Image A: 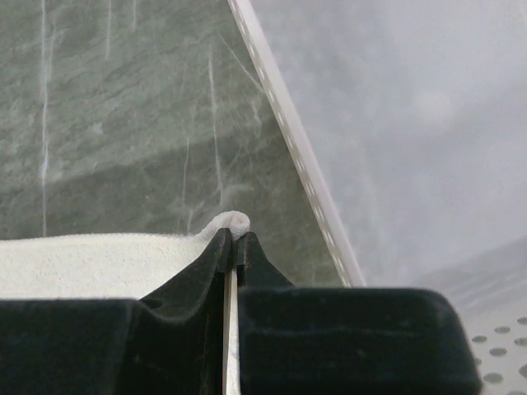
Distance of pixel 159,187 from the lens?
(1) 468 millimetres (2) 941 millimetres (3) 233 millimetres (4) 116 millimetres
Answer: 3
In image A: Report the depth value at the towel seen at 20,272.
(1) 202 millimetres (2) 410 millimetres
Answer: 1
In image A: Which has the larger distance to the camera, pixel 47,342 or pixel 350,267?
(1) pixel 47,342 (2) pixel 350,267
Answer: 2
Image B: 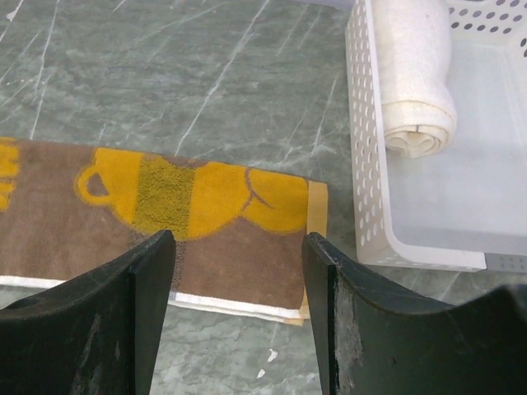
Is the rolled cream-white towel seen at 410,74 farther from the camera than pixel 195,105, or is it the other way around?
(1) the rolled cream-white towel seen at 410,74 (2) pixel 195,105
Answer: 2
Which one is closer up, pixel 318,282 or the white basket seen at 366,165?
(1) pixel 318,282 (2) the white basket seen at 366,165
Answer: 1
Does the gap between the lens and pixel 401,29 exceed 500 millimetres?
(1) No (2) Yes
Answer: 1
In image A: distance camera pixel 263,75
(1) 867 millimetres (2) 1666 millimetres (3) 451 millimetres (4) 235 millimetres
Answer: 4
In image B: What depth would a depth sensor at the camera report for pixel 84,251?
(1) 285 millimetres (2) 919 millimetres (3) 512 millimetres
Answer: 1
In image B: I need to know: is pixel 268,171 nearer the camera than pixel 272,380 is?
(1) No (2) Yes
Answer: 1
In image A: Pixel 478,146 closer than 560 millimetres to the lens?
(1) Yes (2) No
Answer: 1
